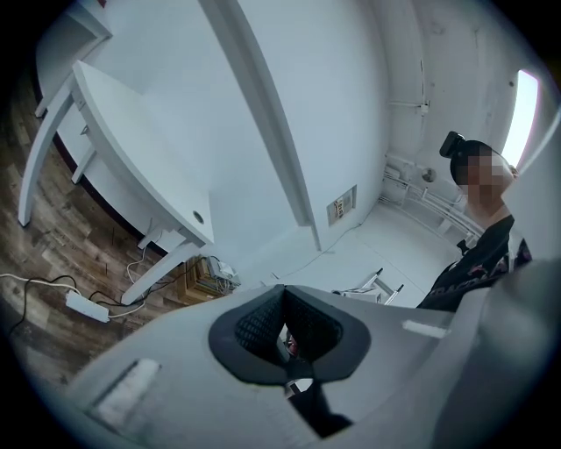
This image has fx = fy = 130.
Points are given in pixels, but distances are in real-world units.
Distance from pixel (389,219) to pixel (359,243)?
0.78 m

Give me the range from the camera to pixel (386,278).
1.50 m

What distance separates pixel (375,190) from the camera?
1.94 m

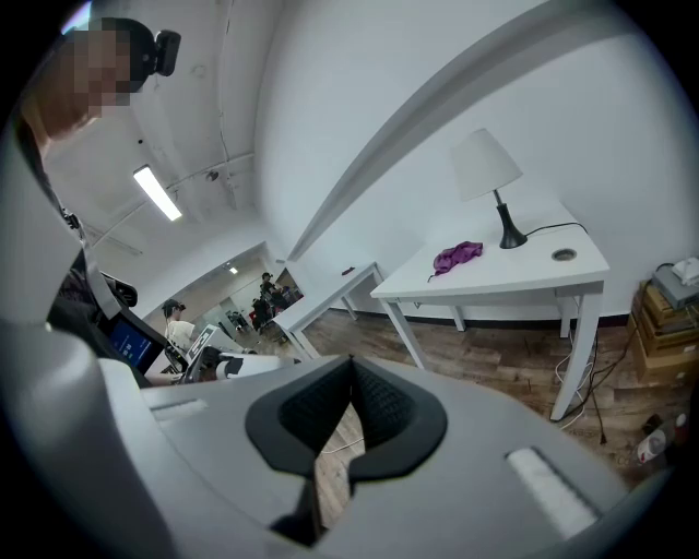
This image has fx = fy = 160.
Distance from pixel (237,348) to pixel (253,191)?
3.63 m

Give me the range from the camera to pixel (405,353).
1.25 m

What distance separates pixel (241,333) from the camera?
3.86 m

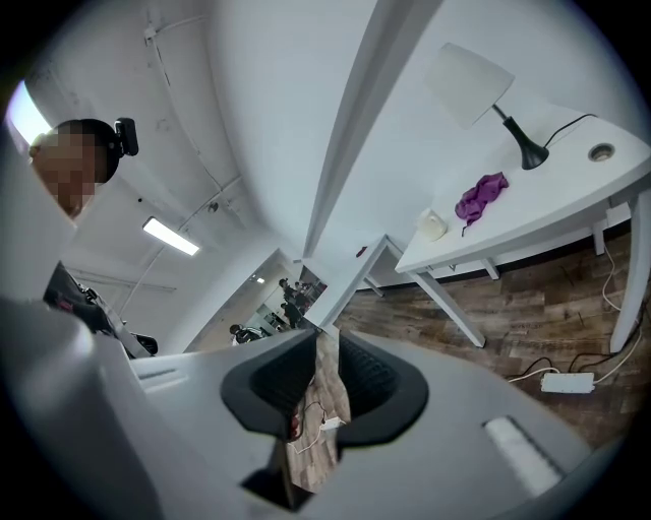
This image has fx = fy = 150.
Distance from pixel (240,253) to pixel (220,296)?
1.07 m

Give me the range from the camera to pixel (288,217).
2.22 m

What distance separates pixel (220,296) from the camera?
2.92 m

